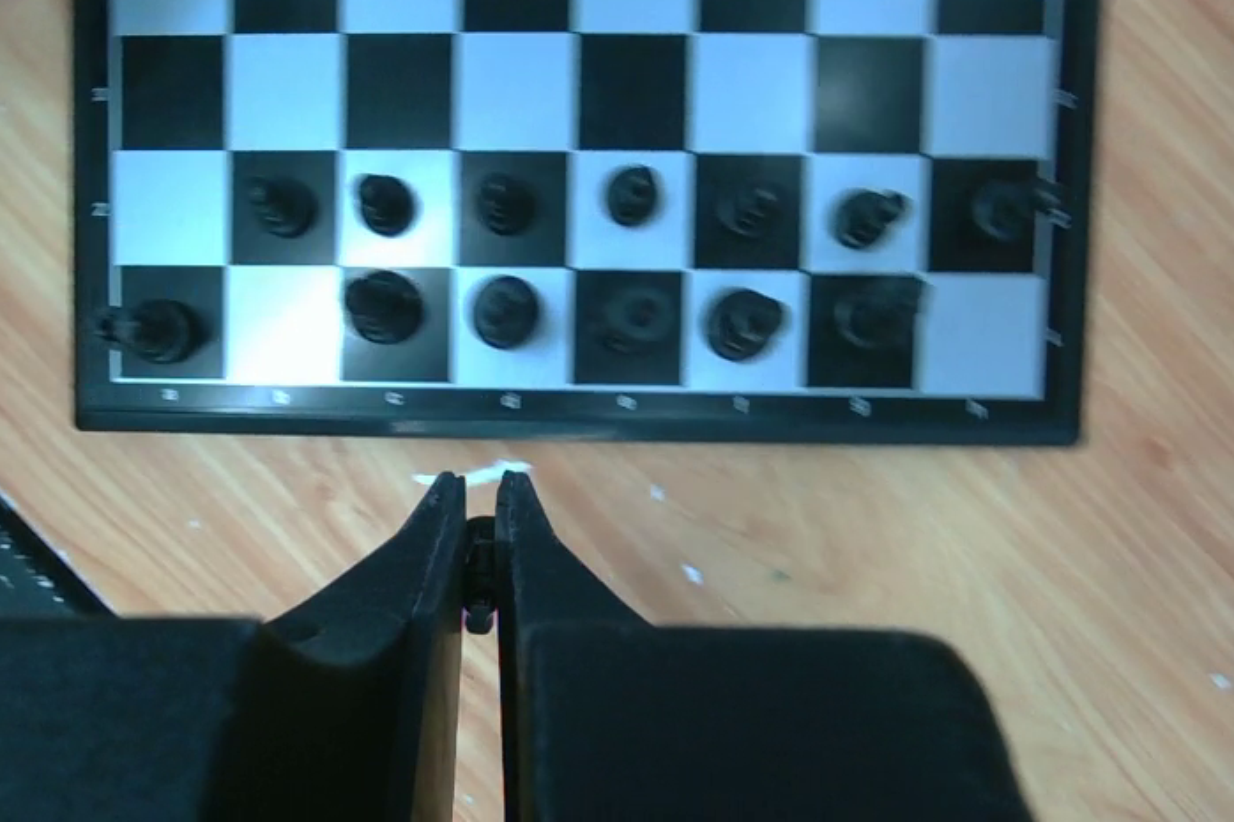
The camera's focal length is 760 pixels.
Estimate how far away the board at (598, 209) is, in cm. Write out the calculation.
Actual span ≈ 27.5 cm
Edges: (75, 209), (1088, 209)
Apparent span = 1088 - 75 = 1013 px
Distance from the camera = focal length · actual span / apparent span = 760 · 27.5 / 1013 = 20.6 cm
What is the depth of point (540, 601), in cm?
8.3
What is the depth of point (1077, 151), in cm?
20.0
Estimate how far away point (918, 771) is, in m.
0.029
